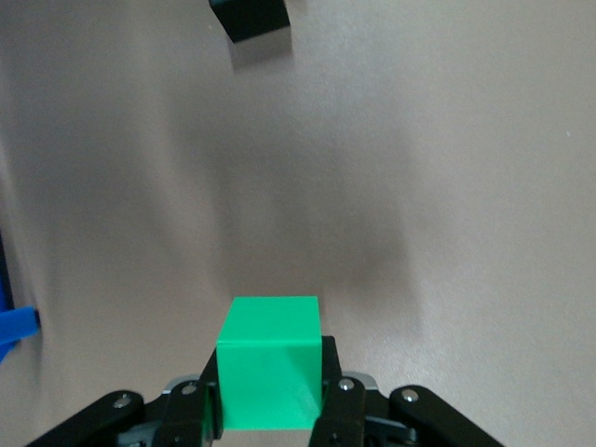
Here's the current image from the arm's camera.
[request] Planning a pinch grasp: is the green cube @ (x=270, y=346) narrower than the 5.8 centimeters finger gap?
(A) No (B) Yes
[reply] (B)
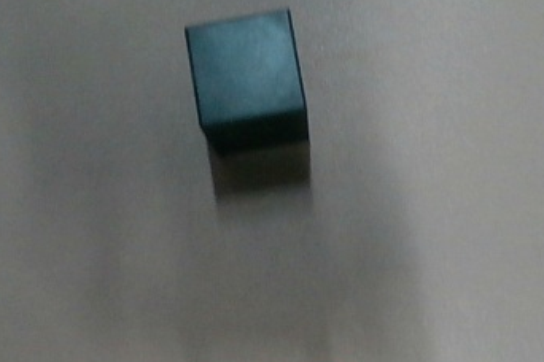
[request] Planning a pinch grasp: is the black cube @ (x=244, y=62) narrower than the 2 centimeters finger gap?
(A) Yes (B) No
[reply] (B)
